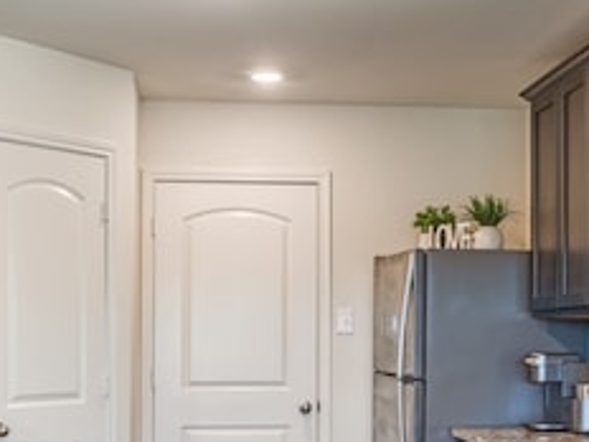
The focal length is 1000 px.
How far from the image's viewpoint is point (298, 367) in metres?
4.85

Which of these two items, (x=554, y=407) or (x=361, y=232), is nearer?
(x=554, y=407)

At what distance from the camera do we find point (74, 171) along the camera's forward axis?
4.08 m

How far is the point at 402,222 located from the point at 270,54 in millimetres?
1259

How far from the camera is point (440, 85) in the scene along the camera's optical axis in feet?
15.0

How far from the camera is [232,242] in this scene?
4.89 m

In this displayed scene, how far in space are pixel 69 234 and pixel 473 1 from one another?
1.79 meters

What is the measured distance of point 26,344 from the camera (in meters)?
3.83

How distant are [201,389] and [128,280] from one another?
2.69 ft

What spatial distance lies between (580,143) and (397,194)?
1427mm

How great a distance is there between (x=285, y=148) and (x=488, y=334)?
146cm

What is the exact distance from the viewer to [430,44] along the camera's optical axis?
3.92m

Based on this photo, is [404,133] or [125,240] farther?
[404,133]

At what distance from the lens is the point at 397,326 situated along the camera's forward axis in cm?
426

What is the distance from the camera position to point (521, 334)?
411 centimetres

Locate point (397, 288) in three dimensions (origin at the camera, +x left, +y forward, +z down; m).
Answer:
(-0.44, 4.29, 0.29)

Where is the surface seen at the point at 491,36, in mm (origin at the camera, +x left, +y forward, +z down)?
(-736, 3832, -679)

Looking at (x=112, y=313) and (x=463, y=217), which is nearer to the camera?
(x=112, y=313)

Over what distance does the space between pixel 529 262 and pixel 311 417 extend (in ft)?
4.48

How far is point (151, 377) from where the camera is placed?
4.76 meters

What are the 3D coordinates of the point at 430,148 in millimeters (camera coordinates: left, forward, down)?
(-673, 5013, -349)
